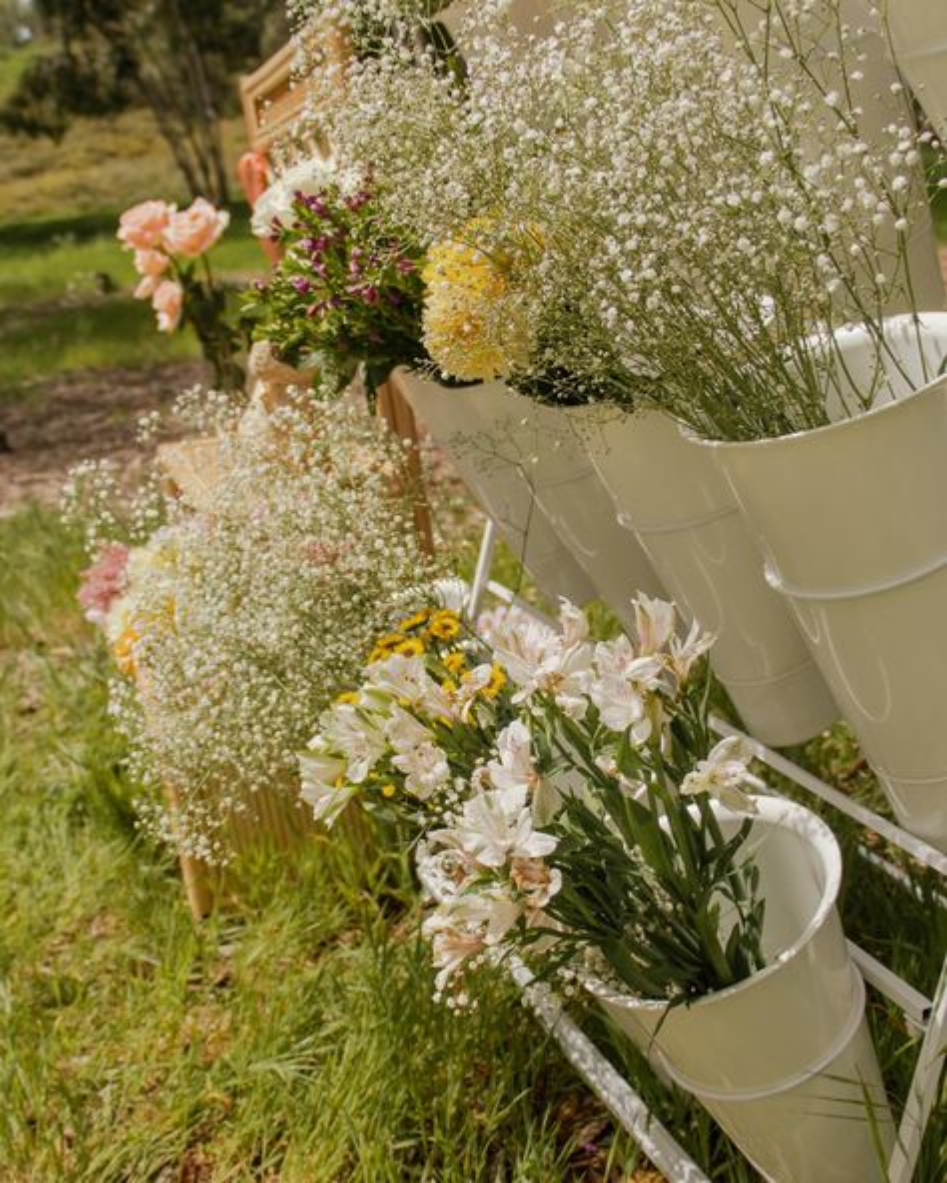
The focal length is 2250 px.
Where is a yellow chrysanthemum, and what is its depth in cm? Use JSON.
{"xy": [476, 304], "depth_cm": 177.4}
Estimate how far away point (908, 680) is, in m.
1.63
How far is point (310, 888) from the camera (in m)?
2.56
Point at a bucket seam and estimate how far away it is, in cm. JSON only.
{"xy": [786, 1080], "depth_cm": 171.0}
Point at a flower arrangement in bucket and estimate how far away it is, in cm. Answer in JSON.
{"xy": [248, 608], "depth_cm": 205.7}
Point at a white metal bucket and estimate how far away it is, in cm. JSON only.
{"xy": [710, 570], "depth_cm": 183.5}
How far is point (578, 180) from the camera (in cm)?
164.3
